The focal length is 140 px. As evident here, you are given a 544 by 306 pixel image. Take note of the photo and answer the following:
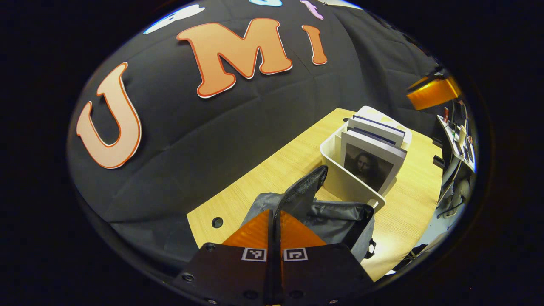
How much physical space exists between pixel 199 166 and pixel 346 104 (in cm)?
104.0

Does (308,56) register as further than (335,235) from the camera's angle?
Yes

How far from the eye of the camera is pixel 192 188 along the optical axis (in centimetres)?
45.5

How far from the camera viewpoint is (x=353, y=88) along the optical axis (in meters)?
0.788

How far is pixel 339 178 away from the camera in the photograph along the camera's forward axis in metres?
0.321

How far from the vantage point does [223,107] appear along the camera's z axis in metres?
0.368

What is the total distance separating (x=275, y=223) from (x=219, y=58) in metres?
0.423

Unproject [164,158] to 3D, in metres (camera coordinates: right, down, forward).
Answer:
(-0.322, 0.009, 0.318)

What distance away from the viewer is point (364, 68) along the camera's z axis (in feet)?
2.240

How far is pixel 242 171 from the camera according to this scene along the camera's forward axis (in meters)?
0.583

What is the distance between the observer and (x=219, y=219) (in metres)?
0.467

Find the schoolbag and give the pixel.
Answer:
[340, 216]

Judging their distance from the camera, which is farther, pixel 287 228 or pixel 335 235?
pixel 335 235

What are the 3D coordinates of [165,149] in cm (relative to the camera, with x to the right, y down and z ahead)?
(-30.9, -1.9, 30.9)

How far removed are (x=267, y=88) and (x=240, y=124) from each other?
0.177m

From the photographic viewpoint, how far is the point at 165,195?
1.229 feet

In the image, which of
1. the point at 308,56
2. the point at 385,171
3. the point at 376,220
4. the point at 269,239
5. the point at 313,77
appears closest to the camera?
the point at 269,239

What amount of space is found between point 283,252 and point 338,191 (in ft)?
1.222
